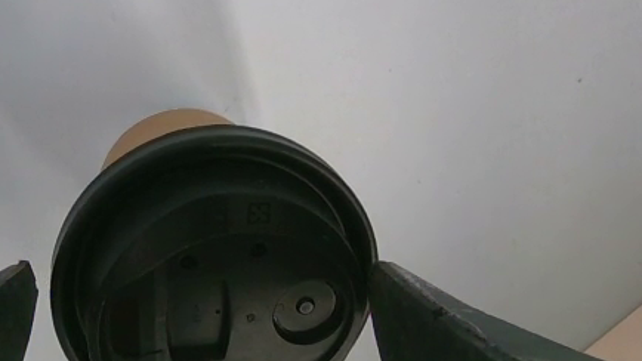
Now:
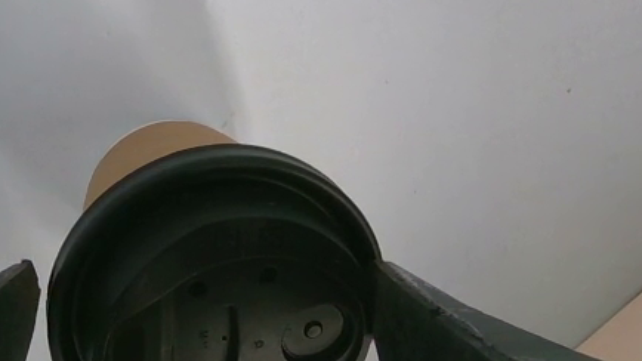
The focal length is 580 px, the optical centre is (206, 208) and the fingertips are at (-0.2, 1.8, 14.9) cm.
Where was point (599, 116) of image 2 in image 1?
[613, 109]
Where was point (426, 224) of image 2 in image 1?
[433, 217]
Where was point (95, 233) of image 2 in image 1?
[94, 207]
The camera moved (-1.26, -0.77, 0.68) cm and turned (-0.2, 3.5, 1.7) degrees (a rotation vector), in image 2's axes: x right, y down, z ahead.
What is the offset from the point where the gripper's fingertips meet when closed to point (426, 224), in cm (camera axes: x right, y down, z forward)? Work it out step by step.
In image 1: (433, 217)
Lens distortion: small
Without the rotation = (433, 217) rotated by (0.2, -3.5, -1.7) degrees = (393, 209)
Disparity in x = 393 - 426 = -33 px
Pixels from centre = 393 - 206 = 187 px
Depth = (focal length × move right - pixels from centre × move ahead) / disparity = (580 × (-1.26) - 187 × 0.68) / (-33) = (-730.8 - 127.16) / (-33) = -857.96 / (-33) = 26.0 cm
Right of the camera = (x - centre x) × depth / focal length = (426 - 206) × 26.0 / 580 = 9.9 cm
Down from the camera = (y - centre y) × depth / focal length = (224 - 208) × 26.0 / 580 = 0.7 cm
From the fingertips = (right, down, depth) - fingertips = (9.9, 0.7, 26.0) - (-0.2, 1.8, 14.9) = (10.1, -1.1, 11.1) cm
If I closed now, would that point be between the fingertips? no
